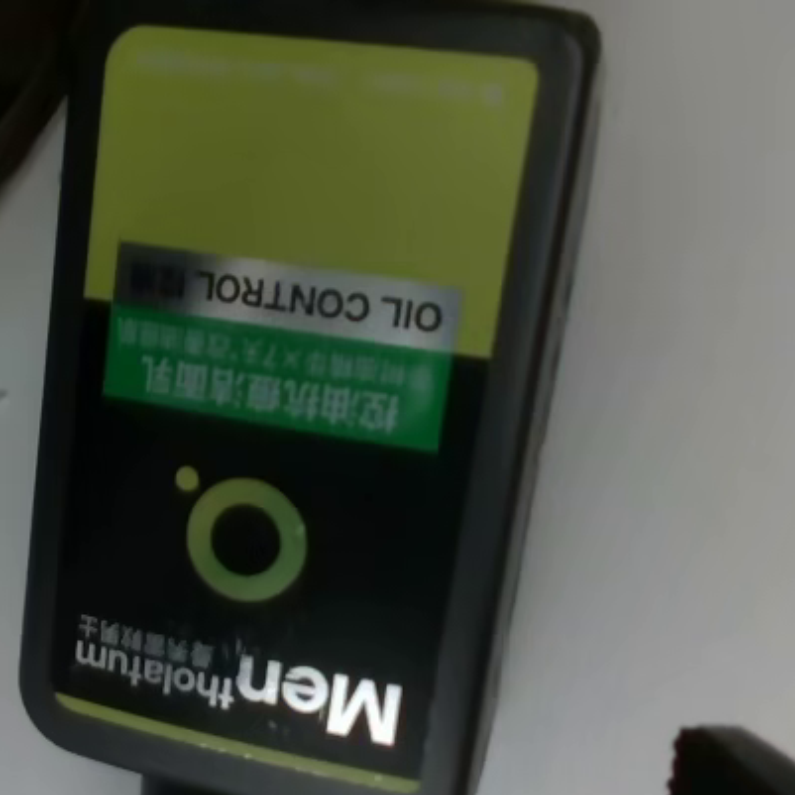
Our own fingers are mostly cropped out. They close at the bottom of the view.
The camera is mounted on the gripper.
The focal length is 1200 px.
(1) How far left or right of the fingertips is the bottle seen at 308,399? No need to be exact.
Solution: Right 3 millimetres.
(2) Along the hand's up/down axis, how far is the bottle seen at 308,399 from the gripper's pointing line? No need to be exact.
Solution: Up 29 millimetres.
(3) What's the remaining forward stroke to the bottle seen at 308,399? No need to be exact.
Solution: Approx. 34 millimetres.
